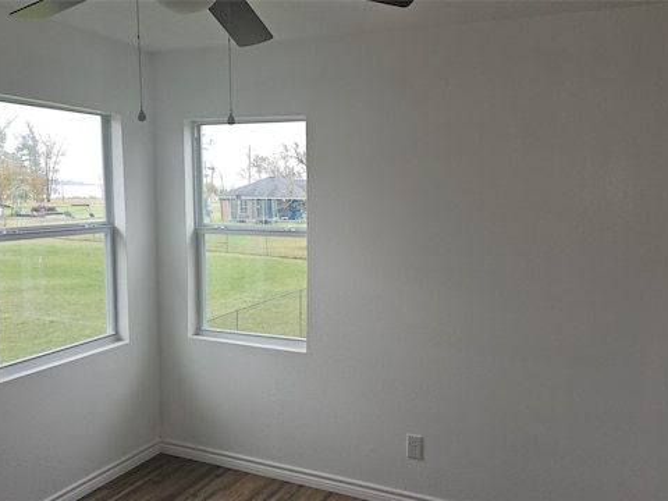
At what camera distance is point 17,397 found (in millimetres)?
2695

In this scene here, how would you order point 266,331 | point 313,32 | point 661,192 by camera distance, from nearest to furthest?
point 661,192 < point 313,32 < point 266,331

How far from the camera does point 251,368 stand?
332cm

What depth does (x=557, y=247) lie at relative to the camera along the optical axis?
257cm

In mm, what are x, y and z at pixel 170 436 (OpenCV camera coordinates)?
(-1044, 1188, 3600)

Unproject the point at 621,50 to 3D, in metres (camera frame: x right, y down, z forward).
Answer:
(1.25, -0.87, 2.39)

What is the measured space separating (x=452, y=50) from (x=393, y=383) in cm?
172

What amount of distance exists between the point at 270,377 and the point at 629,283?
1.97 meters

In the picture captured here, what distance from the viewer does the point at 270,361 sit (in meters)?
3.26

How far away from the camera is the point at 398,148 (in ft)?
9.33

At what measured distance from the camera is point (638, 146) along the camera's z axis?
2393mm

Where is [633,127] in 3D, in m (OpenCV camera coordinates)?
(1.31, -0.54, 2.39)

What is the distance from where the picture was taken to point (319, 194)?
305 centimetres

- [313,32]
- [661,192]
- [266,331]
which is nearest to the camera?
[661,192]

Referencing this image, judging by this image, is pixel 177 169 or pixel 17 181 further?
pixel 177 169

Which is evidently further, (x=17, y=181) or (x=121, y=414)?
(x=121, y=414)

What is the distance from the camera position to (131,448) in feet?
11.2

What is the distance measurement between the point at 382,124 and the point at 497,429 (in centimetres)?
164

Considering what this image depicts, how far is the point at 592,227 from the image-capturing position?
250cm

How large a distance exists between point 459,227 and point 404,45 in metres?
0.96

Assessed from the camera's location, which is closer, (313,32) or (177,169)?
(313,32)

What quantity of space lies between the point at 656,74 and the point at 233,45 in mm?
2129

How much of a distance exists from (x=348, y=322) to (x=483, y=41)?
1579 millimetres
